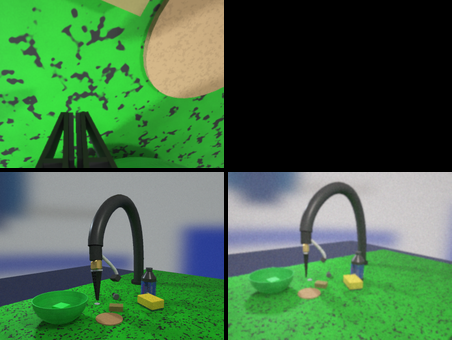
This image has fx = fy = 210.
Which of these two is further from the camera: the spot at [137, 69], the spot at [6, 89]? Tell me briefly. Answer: It would be the spot at [137, 69].
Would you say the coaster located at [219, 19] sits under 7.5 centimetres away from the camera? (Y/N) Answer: N.
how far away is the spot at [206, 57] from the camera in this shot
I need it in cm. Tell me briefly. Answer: 15.4 centimetres.
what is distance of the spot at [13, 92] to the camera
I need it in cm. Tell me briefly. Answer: Roughly 12.1 centimetres.
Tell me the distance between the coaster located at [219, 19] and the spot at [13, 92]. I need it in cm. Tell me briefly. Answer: Roughly 12.5 centimetres.
